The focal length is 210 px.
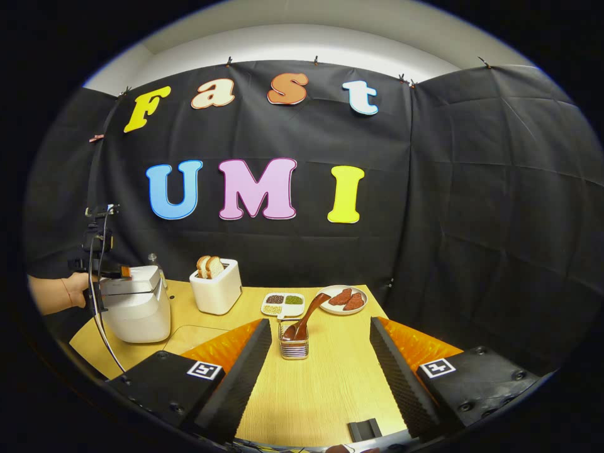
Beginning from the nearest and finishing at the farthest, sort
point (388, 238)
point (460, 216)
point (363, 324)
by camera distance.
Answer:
point (363, 324), point (460, 216), point (388, 238)

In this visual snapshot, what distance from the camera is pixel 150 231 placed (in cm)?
85.0

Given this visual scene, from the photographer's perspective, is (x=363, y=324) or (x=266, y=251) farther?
(x=266, y=251)

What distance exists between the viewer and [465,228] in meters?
0.62

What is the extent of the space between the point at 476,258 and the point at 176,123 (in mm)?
1579

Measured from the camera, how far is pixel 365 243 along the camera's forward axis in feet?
3.12

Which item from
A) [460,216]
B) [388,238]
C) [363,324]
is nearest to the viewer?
[363,324]

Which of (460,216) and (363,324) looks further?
(460,216)

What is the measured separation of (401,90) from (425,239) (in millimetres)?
1023

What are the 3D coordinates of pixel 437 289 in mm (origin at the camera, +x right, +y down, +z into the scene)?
(618, 331, 724)

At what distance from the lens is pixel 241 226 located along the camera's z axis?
89.6 cm

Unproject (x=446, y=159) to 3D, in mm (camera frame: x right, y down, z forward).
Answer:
(666, -366, 708)

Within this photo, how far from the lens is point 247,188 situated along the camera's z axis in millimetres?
869

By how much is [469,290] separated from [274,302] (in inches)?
31.60

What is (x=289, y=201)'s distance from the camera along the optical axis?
89.3 cm

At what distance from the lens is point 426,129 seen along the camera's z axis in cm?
79.3

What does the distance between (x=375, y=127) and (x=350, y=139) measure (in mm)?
176

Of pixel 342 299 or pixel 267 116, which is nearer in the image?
pixel 342 299

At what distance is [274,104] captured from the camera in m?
0.80

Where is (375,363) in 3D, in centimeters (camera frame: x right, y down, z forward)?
(18.1, 40.9, 37.9)

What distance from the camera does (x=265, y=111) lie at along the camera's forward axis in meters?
0.81

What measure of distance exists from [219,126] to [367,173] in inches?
30.57

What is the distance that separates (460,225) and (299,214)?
0.72 m
